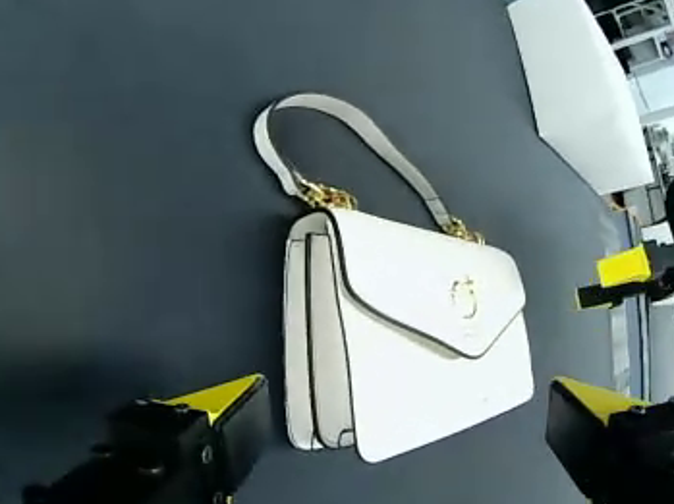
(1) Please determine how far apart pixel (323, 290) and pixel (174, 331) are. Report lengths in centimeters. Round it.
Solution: 8 cm
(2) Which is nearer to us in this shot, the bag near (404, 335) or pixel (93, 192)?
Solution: Pixel (93, 192)
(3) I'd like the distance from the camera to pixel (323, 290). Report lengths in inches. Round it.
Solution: 8 in
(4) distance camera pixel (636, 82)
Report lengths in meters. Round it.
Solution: 3.48 m
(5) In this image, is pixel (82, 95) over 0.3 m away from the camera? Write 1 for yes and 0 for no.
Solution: 0
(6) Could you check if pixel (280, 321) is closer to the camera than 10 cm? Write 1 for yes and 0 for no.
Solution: 0
